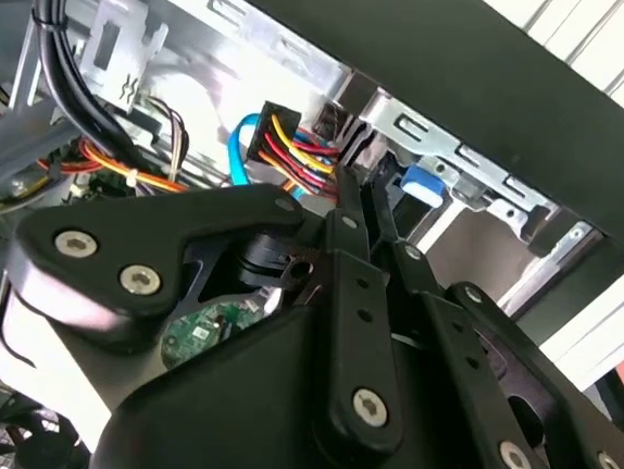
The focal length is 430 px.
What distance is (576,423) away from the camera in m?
0.08

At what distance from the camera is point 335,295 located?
0.284ft

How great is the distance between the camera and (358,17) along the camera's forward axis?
12.5cm

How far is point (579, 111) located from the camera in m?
0.13

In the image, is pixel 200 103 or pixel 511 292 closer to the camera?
pixel 511 292

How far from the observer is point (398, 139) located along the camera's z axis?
0.15m

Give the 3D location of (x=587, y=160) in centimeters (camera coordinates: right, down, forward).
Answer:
(9.4, -2.5, 14.2)

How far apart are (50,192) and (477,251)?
311 millimetres

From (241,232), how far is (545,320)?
0.461ft

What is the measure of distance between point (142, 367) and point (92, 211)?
1.20 inches

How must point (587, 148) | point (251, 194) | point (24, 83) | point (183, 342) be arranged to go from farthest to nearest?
1. point (183, 342)
2. point (24, 83)
3. point (587, 148)
4. point (251, 194)

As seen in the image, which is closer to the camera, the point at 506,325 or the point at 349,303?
the point at 349,303

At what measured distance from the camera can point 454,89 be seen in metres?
0.13

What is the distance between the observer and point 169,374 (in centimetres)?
6.6

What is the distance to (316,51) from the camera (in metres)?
0.13

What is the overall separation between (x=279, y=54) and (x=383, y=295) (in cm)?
8.5

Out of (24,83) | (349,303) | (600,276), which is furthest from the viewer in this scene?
(24,83)

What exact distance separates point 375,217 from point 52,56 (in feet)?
0.48

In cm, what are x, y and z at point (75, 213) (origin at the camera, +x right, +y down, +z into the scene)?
(-4.3, -0.4, 7.8)

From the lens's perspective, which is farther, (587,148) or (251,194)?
(587,148)

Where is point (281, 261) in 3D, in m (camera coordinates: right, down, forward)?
(-0.008, 0.007, 0.113)

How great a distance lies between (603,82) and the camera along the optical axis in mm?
290

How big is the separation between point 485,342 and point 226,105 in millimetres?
259
